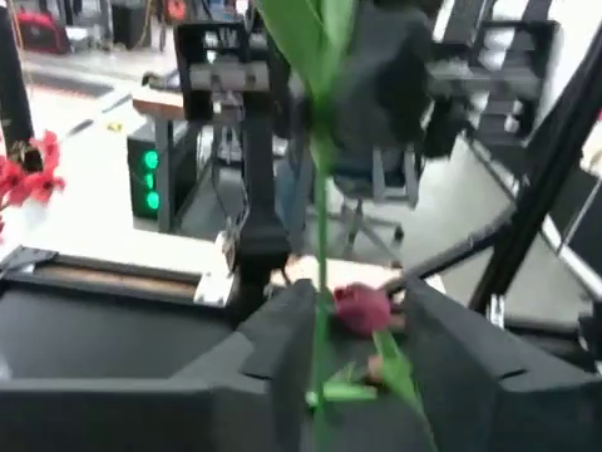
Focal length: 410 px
Tell me the distance from the viewpoint to pixel [351, 69]. Report lengths in centimeters. Roughly is fine. 14
Tell me the distance from the viewpoint to pixel [410, 245]. Report lengths in centimeters. Roughly is fine. 252
Tell me the distance from the viewpoint to pixel [99, 186]. Report lengths in centimeters. Roughly is fine. 258
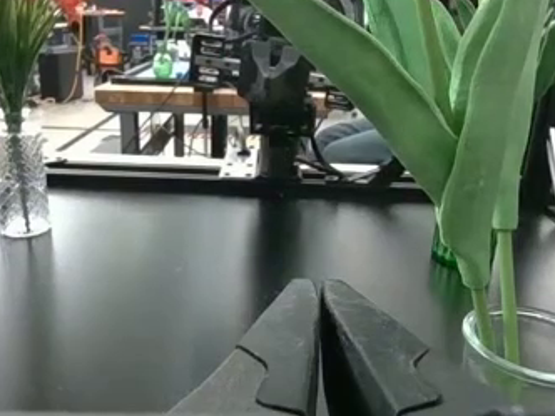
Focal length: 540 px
Tell me the distance from the viewpoint to pixel [343, 57]. Report lengths in centimeters. Roughly is fine. 14
Tell me the distance from the viewpoint to pixel [66, 10]. Report lengths in centimeters. Roughly is fine. 53
Tell me the distance from the viewpoint to pixel [132, 360]. Report lengths in centimeters. Roughly is fine. 39
